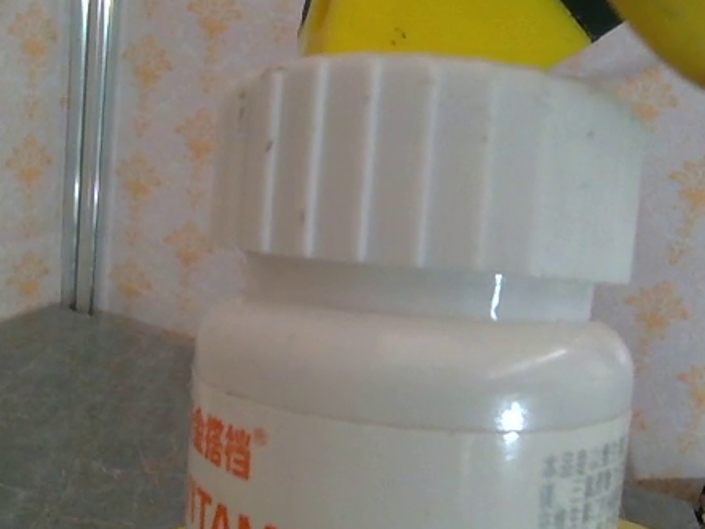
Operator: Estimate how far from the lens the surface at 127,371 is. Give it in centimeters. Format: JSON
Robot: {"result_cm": 61.0}
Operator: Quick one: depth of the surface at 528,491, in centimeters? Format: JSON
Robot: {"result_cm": 5.5}
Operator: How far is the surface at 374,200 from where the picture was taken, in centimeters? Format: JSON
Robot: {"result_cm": 5.6}
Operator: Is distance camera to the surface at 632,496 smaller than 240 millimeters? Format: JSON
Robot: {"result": false}
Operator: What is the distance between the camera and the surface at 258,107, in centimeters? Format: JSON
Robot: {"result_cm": 6.2}
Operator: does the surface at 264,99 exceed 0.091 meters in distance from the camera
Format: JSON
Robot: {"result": false}
